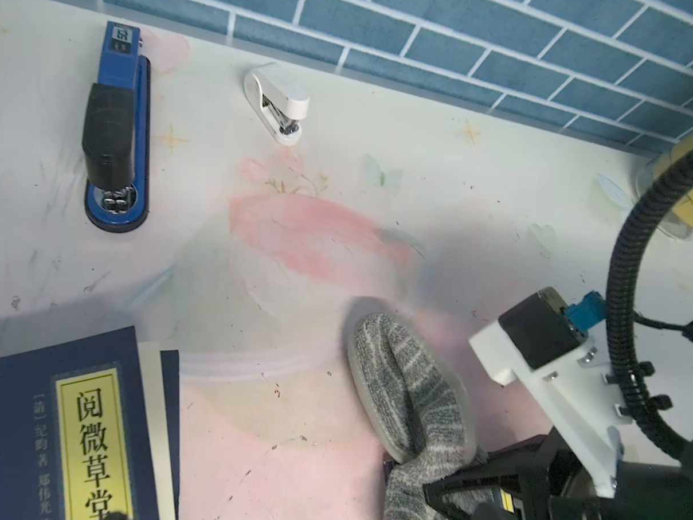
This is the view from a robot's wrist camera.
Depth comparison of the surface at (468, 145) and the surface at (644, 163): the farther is the surface at (644, 163).
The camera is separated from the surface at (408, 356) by 28.0 cm.
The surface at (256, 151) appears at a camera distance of 33.4 cm.
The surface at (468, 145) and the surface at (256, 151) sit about 24.3 cm from each other.
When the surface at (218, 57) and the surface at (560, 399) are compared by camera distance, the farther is the surface at (218, 57).
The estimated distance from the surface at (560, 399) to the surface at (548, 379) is 1.0 cm.
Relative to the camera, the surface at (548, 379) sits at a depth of 19.7 cm.
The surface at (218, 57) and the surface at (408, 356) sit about 30.2 cm from each other.
